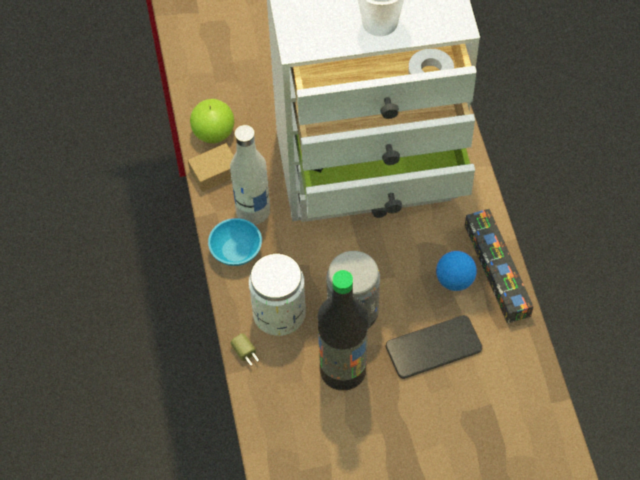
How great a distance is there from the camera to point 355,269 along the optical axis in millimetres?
2112

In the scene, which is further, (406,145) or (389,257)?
(389,257)

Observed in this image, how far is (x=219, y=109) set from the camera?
2.36 metres

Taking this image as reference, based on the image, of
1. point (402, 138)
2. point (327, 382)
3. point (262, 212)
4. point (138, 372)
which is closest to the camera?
point (402, 138)

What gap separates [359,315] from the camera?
1.99m

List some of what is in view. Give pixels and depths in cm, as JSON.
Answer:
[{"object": "box", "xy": [211, 167], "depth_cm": 233.9}, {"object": "phone", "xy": [433, 346], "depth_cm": 218.3}]

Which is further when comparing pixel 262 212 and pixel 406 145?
pixel 262 212

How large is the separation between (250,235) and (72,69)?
1.58m

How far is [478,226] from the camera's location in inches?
89.19

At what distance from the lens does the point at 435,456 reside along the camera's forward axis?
6.872 feet

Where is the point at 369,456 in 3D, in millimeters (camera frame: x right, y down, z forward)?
(77, 339, 2096)

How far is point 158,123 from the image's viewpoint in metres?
3.59

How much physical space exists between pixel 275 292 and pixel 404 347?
24.2 cm

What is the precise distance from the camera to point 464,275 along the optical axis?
219.5cm

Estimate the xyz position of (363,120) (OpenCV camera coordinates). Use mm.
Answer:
(68, -187, 2098)

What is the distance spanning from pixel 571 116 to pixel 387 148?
1671 millimetres

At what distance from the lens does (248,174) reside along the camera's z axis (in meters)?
2.19

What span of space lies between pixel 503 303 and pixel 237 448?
1.11m
